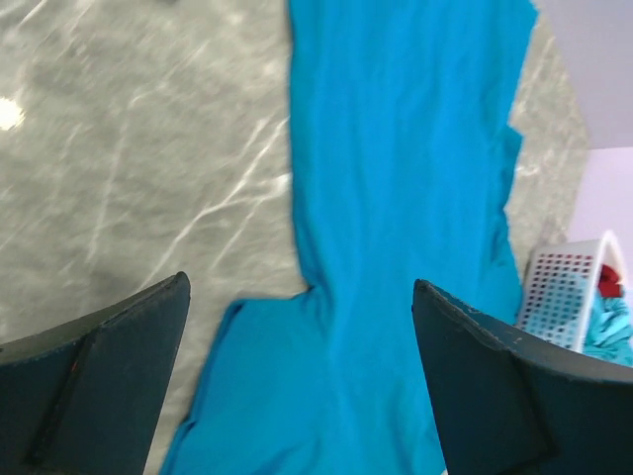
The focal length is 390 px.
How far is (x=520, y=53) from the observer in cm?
51.6

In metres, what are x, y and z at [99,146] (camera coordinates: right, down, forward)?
(-0.113, -0.049, 0.201)

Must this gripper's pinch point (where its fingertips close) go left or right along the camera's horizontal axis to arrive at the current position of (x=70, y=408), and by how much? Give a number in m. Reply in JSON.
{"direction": "left", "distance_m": 0.044}

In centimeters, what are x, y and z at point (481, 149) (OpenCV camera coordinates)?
(20.3, -11.0, 47.1)

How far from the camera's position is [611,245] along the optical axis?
1.990 feet

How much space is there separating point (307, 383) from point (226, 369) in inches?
2.89

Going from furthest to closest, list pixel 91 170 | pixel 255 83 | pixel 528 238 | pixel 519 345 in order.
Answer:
1. pixel 528 238
2. pixel 255 83
3. pixel 91 170
4. pixel 519 345

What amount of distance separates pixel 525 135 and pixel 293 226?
0.46m

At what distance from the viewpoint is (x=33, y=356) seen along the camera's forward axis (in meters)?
0.07

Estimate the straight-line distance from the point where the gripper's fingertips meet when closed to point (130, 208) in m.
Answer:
0.12

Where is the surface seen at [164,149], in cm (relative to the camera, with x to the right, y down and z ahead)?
(-8.7, -5.2, 22.3)

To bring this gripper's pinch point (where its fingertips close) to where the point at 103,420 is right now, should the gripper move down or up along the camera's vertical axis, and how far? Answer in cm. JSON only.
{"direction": "down", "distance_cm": 2.5}

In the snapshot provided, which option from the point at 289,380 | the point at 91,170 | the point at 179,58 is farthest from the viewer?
the point at 289,380

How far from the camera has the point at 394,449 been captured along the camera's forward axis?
399 mm

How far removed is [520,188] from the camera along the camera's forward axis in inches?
23.13

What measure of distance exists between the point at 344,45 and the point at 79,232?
0.23 meters

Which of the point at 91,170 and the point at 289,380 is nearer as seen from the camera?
the point at 91,170

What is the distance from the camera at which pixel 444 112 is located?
41.2 centimetres

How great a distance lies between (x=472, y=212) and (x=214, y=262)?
1.124 ft

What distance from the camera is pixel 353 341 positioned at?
0.34 metres

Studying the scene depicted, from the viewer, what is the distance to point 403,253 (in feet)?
1.28

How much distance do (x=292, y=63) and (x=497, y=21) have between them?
338 mm

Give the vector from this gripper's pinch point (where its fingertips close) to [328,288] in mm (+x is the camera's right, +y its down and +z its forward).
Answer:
(17, 22, 165)

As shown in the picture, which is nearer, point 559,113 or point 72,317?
point 72,317

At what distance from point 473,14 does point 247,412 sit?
0.47 metres

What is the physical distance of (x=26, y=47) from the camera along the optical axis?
0.18 meters

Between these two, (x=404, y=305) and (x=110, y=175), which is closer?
(x=110, y=175)
